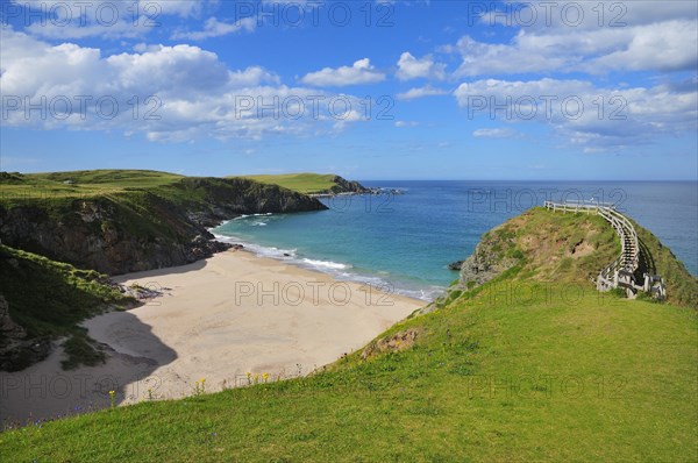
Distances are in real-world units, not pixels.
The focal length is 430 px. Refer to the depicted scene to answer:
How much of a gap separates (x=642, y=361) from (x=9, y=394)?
29.6 meters

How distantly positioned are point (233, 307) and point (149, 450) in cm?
3317

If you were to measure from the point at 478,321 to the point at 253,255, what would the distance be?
196ft

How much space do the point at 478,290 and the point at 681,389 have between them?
16.9m

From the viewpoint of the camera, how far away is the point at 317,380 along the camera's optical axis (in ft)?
55.6

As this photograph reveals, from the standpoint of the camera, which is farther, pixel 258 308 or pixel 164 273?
pixel 164 273

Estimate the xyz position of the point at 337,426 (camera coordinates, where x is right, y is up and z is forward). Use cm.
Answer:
(-32, -569, 1261)

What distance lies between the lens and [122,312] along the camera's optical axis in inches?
1593

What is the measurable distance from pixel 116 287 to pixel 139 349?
1576 centimetres

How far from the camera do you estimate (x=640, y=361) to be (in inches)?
600

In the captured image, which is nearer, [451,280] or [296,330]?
[296,330]

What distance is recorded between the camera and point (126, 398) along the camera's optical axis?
81.1 ft

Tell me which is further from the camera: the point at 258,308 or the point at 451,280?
the point at 451,280

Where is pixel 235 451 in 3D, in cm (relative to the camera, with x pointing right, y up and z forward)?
(-295, -572, 1122)

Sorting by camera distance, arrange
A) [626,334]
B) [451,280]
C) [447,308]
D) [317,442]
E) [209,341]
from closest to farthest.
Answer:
[317,442], [626,334], [447,308], [209,341], [451,280]

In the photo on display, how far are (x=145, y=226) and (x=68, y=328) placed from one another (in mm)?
35287

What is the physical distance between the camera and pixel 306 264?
229 feet

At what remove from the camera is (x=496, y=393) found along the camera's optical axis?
46.5ft

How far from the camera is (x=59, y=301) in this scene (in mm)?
36250

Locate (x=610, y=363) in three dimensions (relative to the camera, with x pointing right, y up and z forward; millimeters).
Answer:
(9276, -4690, 15344)

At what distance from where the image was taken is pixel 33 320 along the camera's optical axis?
30.7 metres

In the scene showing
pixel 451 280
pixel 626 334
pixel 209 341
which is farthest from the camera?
pixel 451 280

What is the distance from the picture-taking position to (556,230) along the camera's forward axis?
107 feet
